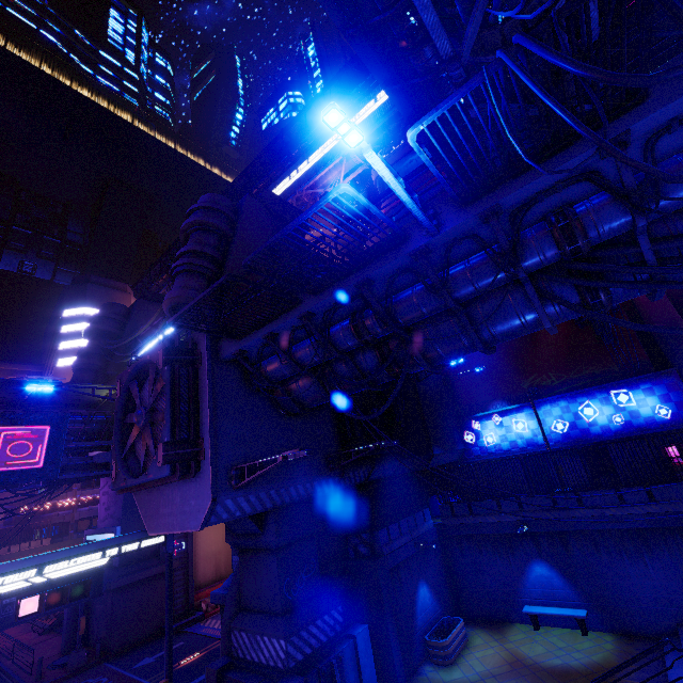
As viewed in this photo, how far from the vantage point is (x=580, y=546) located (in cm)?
1483

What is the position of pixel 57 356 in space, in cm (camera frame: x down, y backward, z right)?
(212, -4669, -3888)

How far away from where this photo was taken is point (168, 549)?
13039 millimetres

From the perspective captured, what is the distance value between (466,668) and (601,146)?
1780 centimetres

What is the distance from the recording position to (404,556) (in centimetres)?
1545

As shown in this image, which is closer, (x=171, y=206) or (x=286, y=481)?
(x=286, y=481)

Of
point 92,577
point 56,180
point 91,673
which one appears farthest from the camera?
point 56,180

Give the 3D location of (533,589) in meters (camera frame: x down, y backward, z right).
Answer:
(11.35, -15.62, 8.76)

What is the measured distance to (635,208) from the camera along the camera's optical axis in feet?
18.9

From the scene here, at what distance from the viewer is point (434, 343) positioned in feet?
29.4

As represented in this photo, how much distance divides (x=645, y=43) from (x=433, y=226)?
3.49 meters

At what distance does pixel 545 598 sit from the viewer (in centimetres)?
1527

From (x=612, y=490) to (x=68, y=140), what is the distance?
88.7 metres

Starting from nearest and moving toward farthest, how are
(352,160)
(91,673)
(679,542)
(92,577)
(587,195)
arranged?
(587,195)
(92,577)
(679,542)
(91,673)
(352,160)

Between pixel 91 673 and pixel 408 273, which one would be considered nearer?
pixel 408 273

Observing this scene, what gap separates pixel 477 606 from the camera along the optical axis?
55.5 feet

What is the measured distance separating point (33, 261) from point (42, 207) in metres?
11.8

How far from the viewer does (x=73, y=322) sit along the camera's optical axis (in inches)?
1914

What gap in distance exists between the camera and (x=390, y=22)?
8.23 meters

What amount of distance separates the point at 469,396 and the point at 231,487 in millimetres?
20391

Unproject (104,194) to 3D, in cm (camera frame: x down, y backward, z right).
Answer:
(-3035, -7062, -4911)

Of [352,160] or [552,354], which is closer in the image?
[552,354]

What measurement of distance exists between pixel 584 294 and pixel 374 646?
1499 cm
